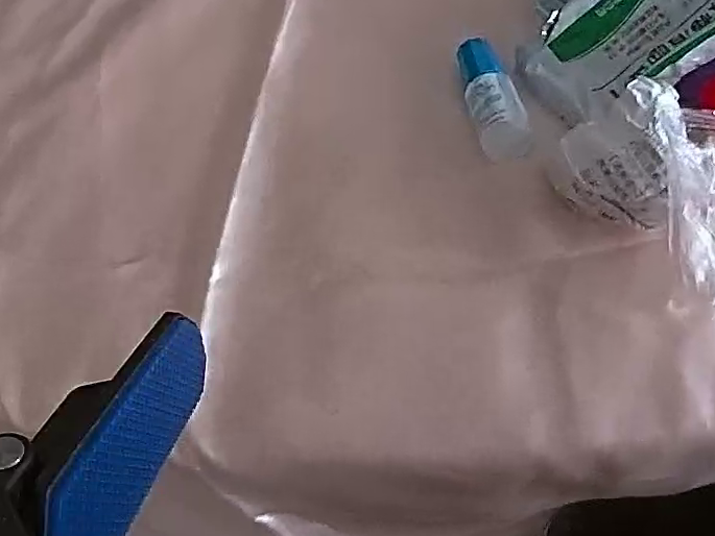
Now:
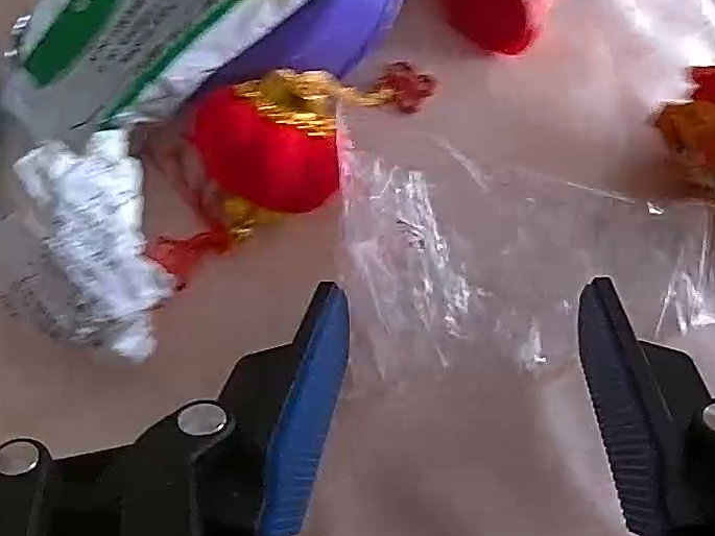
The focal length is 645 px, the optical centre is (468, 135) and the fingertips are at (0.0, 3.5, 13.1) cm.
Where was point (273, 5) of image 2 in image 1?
out of view
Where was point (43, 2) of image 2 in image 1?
[568, 6]
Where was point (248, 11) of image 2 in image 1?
out of view
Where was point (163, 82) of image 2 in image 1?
[675, 67]
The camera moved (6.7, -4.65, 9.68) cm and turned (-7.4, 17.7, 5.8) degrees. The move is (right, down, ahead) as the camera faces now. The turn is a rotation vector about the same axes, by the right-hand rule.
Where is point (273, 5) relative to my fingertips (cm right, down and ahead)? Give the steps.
Same point in image 1: out of view, so can't triangulate
Depth ≈ 13.7 cm
Right of the camera ≈ -4.3 cm
Down from the camera ≈ -2.9 cm
From the fingertips = (right, down, depth) - fingertips = (-4.3, -2.9, 13.7) - (0.0, 3.5, 13.1) = (-4.3, -6.4, 0.6) cm
Would closing now pinch that exact spot? no
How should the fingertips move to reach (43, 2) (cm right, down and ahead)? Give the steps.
Same point in image 1: (568, 6)
Lens distortion: too large to triangulate
Depth ≈ 13.8 cm
Right of the camera ≈ -11.0 cm
Down from the camera ≈ -3.4 cm
From the fingertips = (right, down, depth) - fingertips = (-11.0, -3.4, 13.8) - (0.0, 3.5, 13.1) = (-11.0, -6.9, 0.7) cm
Would closing now pinch that exact spot? no
